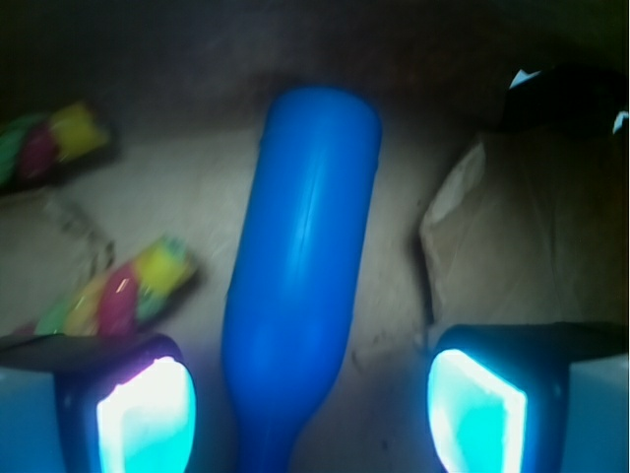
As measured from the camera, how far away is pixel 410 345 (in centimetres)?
10.2

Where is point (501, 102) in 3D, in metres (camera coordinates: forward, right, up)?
(0.108, 0.070, 0.048)

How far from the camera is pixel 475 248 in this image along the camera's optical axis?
105 mm

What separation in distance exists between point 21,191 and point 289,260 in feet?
0.29

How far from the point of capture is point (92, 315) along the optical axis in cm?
8.0

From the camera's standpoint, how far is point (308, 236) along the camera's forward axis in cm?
8.0

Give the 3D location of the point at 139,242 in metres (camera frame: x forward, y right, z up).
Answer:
(0.098, -0.049, -0.001)

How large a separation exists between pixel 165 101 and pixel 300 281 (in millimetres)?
70

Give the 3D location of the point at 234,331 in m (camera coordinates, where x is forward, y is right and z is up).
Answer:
(0.079, -0.016, -0.022)

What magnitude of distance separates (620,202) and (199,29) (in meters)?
0.14

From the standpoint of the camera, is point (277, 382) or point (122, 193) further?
point (122, 193)

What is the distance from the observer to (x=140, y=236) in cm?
9.9

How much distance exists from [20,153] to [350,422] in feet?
0.41

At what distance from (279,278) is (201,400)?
4.7 centimetres

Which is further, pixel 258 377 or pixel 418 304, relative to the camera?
pixel 418 304

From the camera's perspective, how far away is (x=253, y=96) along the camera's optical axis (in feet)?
0.33

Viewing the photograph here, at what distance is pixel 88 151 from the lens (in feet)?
0.31

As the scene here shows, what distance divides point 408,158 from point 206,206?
0.226 ft

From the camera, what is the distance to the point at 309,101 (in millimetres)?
88

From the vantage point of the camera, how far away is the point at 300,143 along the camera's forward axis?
8.5 centimetres
